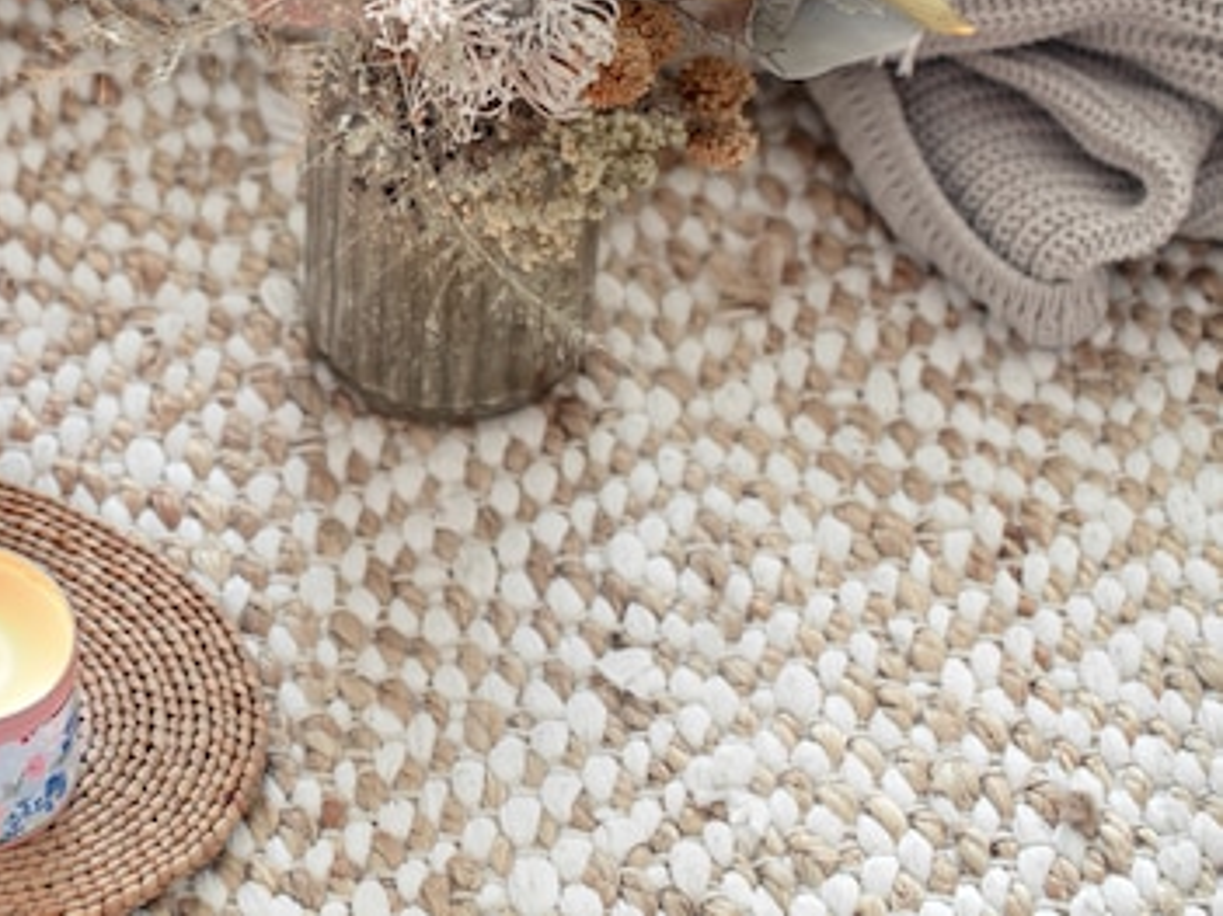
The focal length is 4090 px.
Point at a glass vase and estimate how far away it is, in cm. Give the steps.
Location: (433, 301)
Edge pixels: (308, 231), (573, 374)
Apparent span = √((573 - 308)² + (374 - 231)²) = 301 px
Real span ≈ 10.9 cm
Distance = focal length × real span / apparent span = 4090 × 10.9 / 301 = 148.1 cm
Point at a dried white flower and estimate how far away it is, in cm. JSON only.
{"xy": [493, 22], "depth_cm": 125.4}
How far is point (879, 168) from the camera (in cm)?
157.6
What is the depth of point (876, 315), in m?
1.56
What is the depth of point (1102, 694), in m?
1.43
